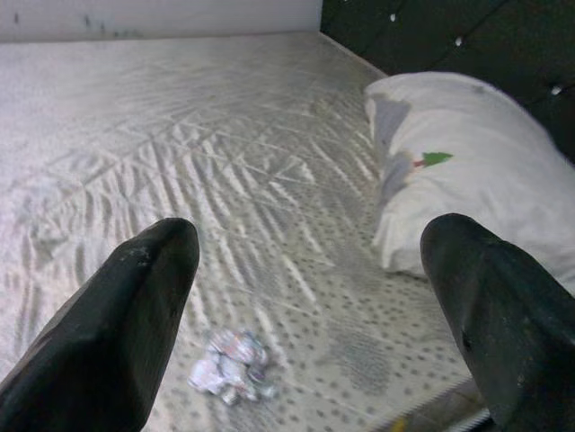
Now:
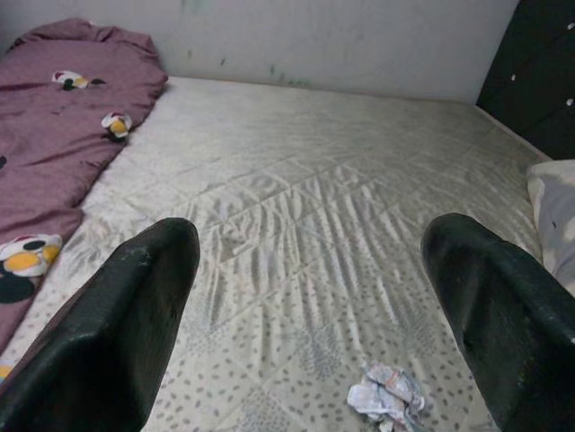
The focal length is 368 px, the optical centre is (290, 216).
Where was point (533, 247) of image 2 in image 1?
[373, 168]
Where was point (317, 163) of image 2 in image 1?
[152, 125]
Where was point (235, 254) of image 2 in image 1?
[55, 256]
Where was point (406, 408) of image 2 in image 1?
[248, 368]
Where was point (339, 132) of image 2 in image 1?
[176, 85]
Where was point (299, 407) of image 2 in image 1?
hidden
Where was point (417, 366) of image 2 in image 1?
[264, 319]
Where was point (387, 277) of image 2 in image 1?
[232, 235]
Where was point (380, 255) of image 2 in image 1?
[224, 213]
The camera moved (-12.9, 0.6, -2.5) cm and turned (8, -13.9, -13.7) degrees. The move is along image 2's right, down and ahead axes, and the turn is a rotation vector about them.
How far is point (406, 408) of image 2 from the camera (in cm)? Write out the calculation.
Same point in image 1: (248, 368)
Lens distortion: small
With the camera's turn undone = (248, 368) rotated by (-8, 13.9, 13.7) degrees = (294, 425)
Shift in x = 294 - 406 = -112 px
Pixels from centre = 294 - 290 = 4 px
Depth = (focal length · move right - pixels from centre · move ahead) / shift = (368 · (-12.9) - 4 · (-2.5)) / (-112) = (-4747.2 - (-10)) / (-112) = -4737.2 / (-112) = 42.3 cm
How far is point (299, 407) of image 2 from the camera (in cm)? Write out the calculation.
Same point in image 1: hidden, so can't triangulate
Depth by eye ≈ 42.5 cm
